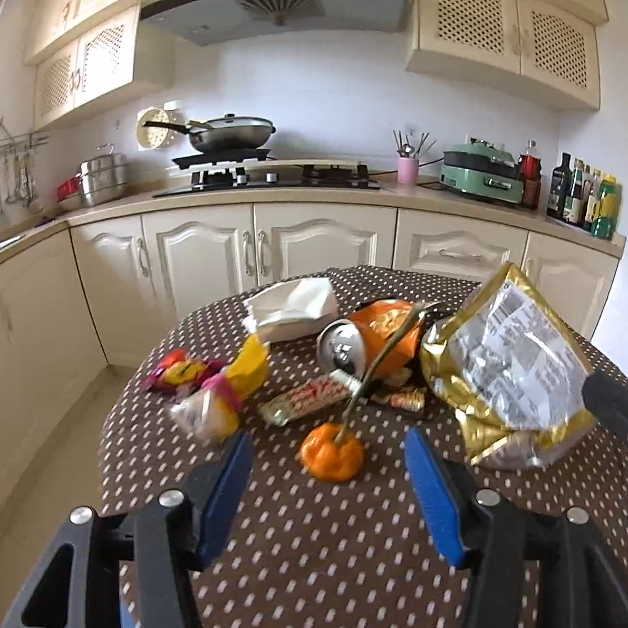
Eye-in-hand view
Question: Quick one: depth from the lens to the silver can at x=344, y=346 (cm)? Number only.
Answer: 25.9

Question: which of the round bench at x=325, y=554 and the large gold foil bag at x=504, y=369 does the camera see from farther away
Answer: large gold foil bag

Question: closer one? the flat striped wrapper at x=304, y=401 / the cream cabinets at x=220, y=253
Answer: flat striped wrapper

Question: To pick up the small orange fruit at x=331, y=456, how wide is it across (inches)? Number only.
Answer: 1.6

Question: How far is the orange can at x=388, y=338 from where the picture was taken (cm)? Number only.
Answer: 26.6

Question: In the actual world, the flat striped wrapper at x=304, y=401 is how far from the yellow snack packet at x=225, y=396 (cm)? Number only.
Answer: 6.0

